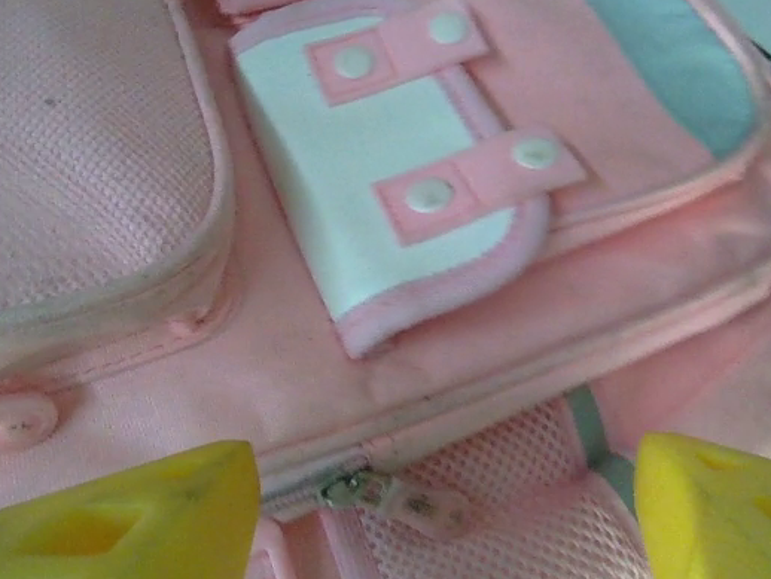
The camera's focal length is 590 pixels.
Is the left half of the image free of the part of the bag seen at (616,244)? Yes
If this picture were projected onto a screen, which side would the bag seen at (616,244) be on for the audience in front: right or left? Right
